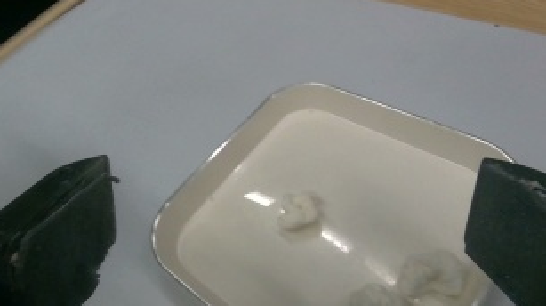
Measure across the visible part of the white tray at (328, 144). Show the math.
Real size ≈ 15.3 cm
Edge pixels: (185, 183), (487, 289)
Apparent size = sqrt((487 - 185)^2 + (289 - 183)^2) = 320 px
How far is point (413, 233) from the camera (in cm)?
19.3
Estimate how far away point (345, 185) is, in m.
0.219
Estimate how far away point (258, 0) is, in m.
0.370
